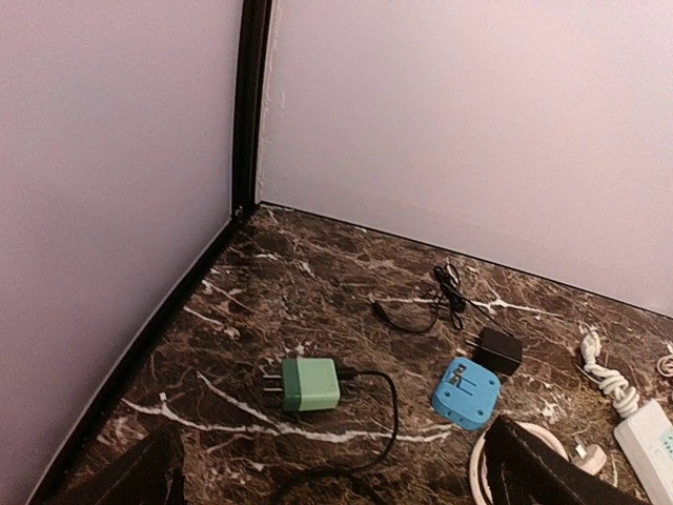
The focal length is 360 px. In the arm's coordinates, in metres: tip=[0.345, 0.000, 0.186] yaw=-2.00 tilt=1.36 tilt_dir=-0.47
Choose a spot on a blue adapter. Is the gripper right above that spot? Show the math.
Blue adapter: pixel (466, 392)
Spot straight below the gripper: below the picture
Error right in the picture ≈ 0.151 m
Error up in the picture ≈ 0.122 m
Picture right, in the arm's axes = (cos(yaw), sin(yaw)) = (cos(-2.00), sin(-2.00)) = (-0.416, -0.909)
Picture up, in the arm's axes = (-sin(yaw), cos(yaw)) = (0.909, -0.416)
Move = error right × picture right + error up × picture up = 0.151 × (-0.416, -0.909) + 0.122 × (0.909, -0.416) = (0.048, -0.188) m
Goal = tip + move = (0.345, 0.000) + (0.048, -0.188) = (0.393, -0.188) m
Distance to move = √(0.048² + (-0.188)²) = 0.194 m
Lined up (within 0.02 m)? 0.194 ≥ 0.02, so no
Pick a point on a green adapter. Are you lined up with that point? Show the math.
Green adapter: pixel (310, 384)
Spot straight below the gripper: below the picture
Error right in the picture ≈ 0.008 m
Error up in the picture ≈ 0.118 m
Picture right, in the arm's axes = (cos(yaw), sin(yaw)) = (cos(-2.00), sin(-2.00)) = (-0.416, -0.909)
Picture up, in the arm's axes = (-sin(yaw), cos(yaw)) = (0.909, -0.416)
Move = error right × picture right + error up × picture up = 0.008 × (-0.416, -0.909) + 0.118 × (0.909, -0.416) = (0.104, -0.056) m
Goal = tip + move = (0.345, 0.000) + (0.104, -0.056) = (0.449, -0.056) m
Distance to move = √(0.104² + (-0.056)²) = 0.118 m
Lined up (within 0.02 m)? 0.118 ≥ 0.02, so no
